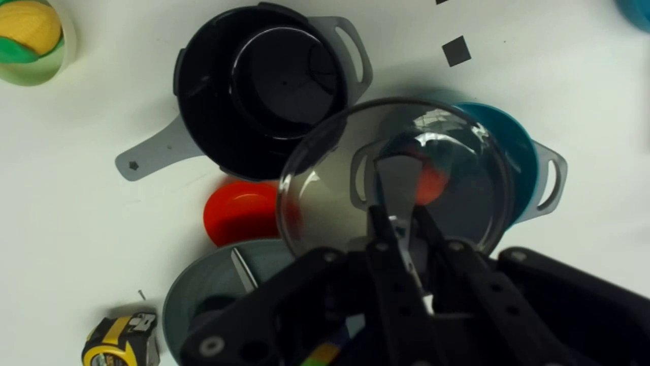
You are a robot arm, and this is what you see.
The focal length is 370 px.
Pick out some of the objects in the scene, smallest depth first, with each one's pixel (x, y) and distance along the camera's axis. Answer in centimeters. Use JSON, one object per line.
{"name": "red toy food", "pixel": [432, 182], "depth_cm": 16.7}
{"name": "blue bowl", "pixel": [528, 159], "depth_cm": 25.4}
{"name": "light green cup", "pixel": [43, 69], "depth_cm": 28.0}
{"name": "black saucepan", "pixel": [253, 81], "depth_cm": 31.3}
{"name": "red bowl", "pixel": [239, 211], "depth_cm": 35.5}
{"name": "silver knife", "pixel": [249, 281], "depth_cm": 36.6}
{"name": "gray plate", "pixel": [215, 273], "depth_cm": 37.3}
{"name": "yellow tape measure", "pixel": [128, 340], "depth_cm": 38.4}

